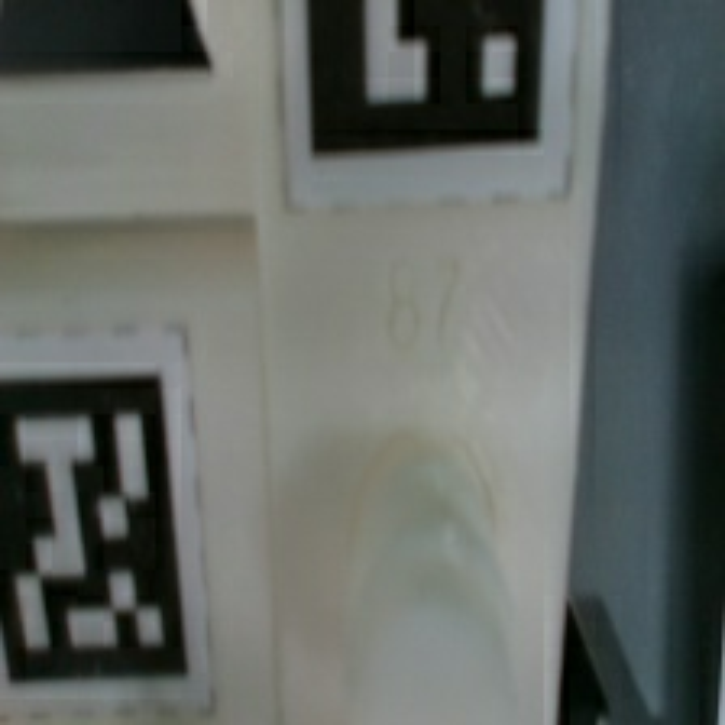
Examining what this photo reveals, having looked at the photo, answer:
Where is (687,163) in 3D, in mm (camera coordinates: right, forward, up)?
(90, 144, 31)

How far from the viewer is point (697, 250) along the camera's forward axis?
0.488ft

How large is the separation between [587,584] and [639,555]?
0.056ft

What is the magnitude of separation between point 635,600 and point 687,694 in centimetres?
3.1

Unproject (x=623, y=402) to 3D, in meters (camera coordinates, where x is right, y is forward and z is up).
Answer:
(0.078, 0.157, -0.008)

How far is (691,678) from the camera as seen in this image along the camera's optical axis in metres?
0.18

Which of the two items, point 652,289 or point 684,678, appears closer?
point 652,289

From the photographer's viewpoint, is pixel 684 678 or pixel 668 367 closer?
pixel 668 367

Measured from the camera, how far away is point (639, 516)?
0.539 feet

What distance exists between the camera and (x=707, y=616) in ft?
0.56

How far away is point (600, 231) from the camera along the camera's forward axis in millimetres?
148

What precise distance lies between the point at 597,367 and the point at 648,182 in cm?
3.3

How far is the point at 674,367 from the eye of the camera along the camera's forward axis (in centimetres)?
15.5

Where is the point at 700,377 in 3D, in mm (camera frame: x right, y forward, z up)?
(101, 156, -3)

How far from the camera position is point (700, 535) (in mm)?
165

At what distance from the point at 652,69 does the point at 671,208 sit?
0.076 ft

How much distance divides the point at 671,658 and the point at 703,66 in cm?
10.9

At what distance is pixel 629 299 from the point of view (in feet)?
0.50

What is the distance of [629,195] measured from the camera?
146 mm
